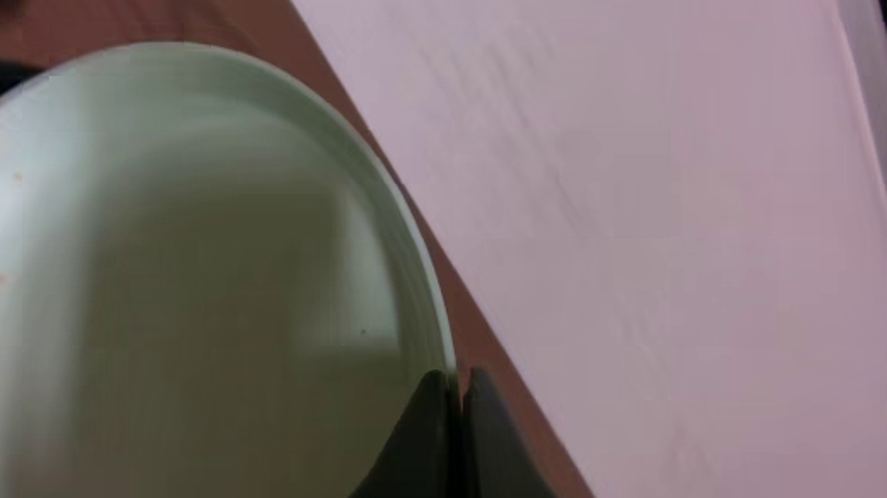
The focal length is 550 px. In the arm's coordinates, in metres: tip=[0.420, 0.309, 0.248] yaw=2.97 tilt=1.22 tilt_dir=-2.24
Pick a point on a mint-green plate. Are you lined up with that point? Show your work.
Mint-green plate: at (168, 286)
Where the gripper would land if lowered straight down: (213, 451)
Offset right in the picture ≈ -0.018 m
Offset up in the picture ≈ 0.040 m
Picture right, in the arm's axes = (cos(yaw), sin(yaw)) = (cos(2.97), sin(2.97)) = (-0.985, 0.171)
Picture up, in the arm's axes = (-sin(yaw), cos(yaw)) = (-0.171, -0.985)
Move = offset right × picture right + offset up × picture up = -0.018 × (-0.985, 0.171) + 0.040 × (-0.171, -0.985) = (0.011, -0.042) m
Goal = tip + move = (0.420, 0.309) + (0.011, -0.042) = (0.431, 0.267) m
Distance to move = √(0.011² + (-0.042)²) = 0.043 m
Lined up (within 0.02 m)? 0.043 ≥ 0.02, so no
